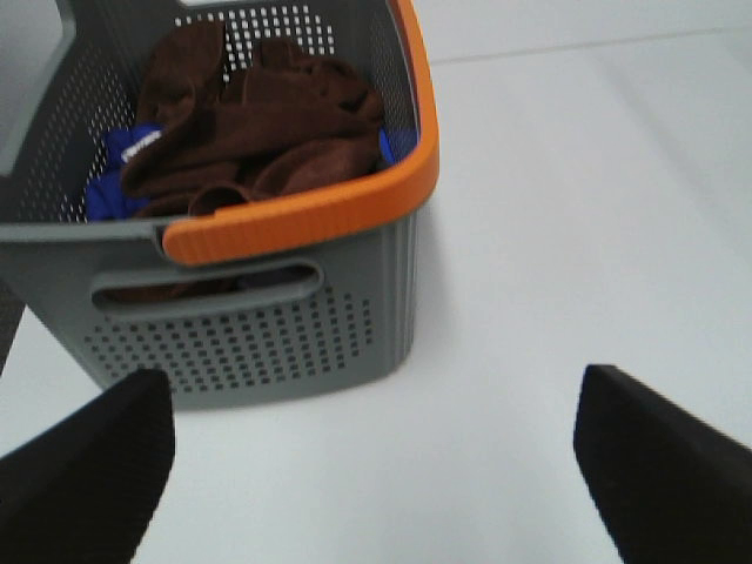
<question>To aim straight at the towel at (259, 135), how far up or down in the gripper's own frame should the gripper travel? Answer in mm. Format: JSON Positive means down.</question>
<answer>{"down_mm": -2}</answer>
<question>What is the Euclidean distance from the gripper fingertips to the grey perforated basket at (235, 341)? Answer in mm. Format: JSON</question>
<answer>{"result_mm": 249}</answer>
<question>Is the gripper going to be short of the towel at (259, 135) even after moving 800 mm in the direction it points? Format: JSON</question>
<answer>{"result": false}</answer>
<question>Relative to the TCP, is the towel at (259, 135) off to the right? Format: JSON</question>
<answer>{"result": false}</answer>
